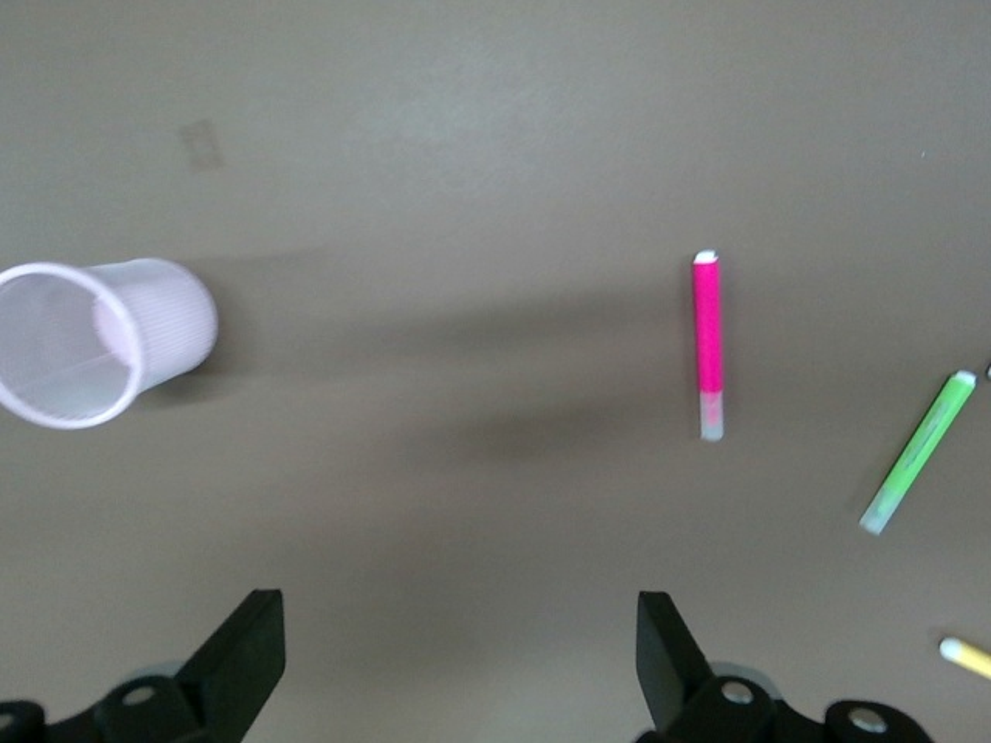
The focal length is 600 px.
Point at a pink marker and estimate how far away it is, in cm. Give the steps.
Pixel: (706, 262)
Edge pixels: (705, 251), (711, 440)
Size in pixels = √((711 − 705)² + (440 − 251)²) = 189 px
Physical size ≈ 13.6 cm
Distance from the camera = focal length × physical size / size in pixels = 600 × 13.6 / 189 = 43.2 cm
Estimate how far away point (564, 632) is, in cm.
48.5
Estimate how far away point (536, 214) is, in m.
0.39
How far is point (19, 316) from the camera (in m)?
0.33
